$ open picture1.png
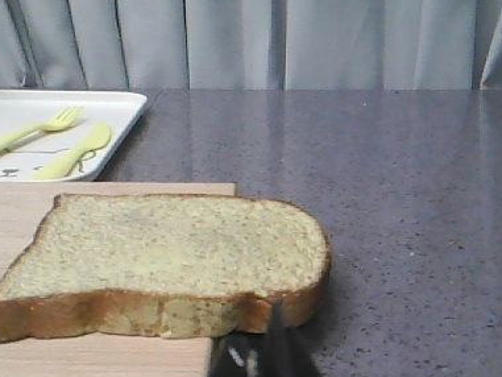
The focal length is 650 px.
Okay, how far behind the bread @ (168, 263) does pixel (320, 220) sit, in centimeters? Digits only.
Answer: 12.0
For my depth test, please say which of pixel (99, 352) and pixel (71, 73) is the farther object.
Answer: pixel (71, 73)
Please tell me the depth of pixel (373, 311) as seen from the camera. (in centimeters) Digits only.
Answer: 31.3
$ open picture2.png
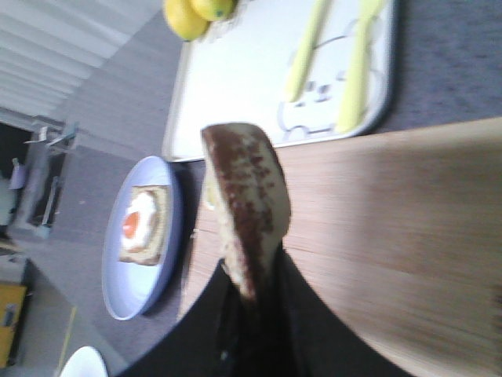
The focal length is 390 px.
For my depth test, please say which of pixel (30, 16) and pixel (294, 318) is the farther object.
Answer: pixel (30, 16)
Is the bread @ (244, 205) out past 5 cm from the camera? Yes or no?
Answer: yes
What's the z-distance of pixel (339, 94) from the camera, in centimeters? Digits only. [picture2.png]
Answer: 32.1
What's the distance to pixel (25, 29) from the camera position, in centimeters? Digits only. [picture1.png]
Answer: 75.2
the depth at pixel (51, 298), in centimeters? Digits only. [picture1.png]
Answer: 26.3
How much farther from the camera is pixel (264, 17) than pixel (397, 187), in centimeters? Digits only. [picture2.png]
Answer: 21.4
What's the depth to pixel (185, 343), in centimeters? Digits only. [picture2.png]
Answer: 7.1
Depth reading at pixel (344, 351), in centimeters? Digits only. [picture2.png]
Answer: 6.7
